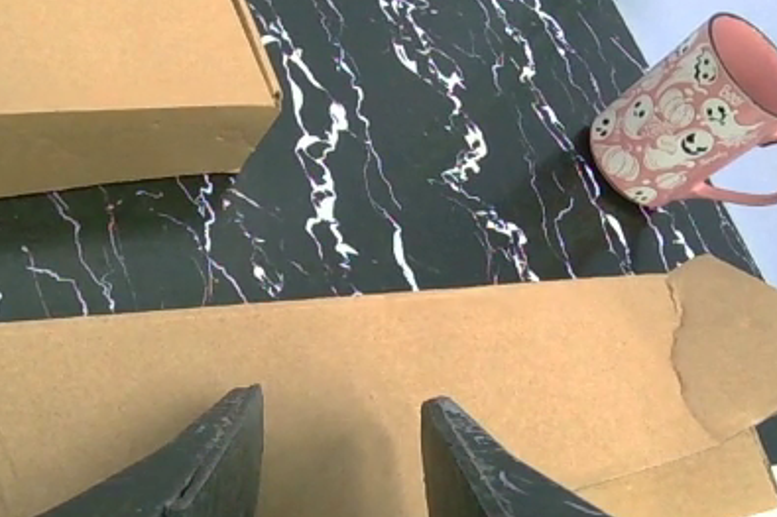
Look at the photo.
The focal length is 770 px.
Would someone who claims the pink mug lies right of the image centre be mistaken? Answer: no
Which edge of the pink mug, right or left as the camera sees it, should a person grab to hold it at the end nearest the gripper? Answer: left
